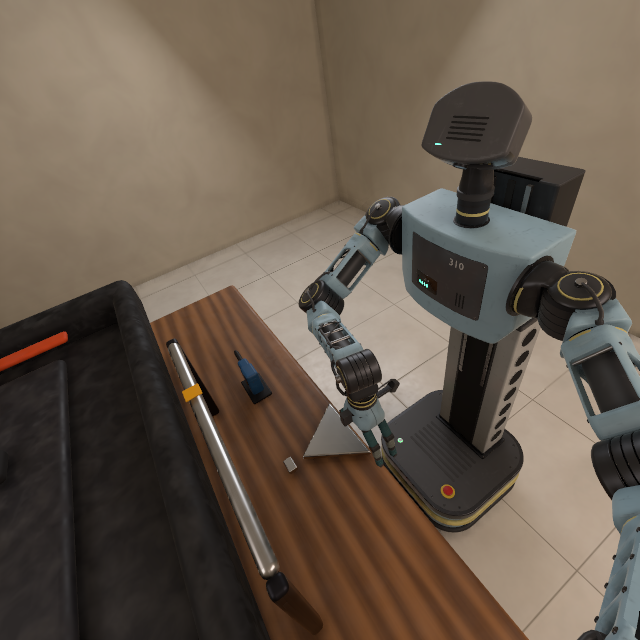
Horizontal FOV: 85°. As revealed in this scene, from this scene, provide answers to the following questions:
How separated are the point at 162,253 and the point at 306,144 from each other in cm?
168.3

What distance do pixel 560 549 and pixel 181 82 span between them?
3454mm

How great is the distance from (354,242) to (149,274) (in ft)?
9.141

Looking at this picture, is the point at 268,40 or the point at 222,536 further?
the point at 268,40

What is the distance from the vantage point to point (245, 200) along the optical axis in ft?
10.722

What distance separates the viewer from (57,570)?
1.642ft

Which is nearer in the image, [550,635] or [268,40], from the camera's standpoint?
[550,635]

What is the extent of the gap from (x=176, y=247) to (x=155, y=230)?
0.229m

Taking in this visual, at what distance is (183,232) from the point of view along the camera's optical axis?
10.213 ft

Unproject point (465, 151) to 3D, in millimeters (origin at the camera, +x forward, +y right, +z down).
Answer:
(560, 234, -271)

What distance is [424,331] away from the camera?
215.4cm

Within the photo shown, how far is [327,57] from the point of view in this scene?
2930 millimetres

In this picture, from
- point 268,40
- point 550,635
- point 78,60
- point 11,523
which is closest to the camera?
point 11,523

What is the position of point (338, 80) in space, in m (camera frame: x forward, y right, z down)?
(2.946, 0.157, -2.028)

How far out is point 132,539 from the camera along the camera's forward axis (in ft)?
1.787

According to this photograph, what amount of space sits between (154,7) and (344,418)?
299.2 centimetres

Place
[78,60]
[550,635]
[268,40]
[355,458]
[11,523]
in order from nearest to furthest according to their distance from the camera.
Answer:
[11,523] < [355,458] < [550,635] < [78,60] < [268,40]

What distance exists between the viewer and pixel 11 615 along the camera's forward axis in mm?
468

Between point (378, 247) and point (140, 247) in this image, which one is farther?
point (140, 247)

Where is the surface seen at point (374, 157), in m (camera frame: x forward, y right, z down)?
(3.009, 0.471, -1.406)

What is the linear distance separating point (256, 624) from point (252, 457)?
0.453m

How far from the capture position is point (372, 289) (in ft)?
8.364

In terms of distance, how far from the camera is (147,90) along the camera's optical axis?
2.485 m
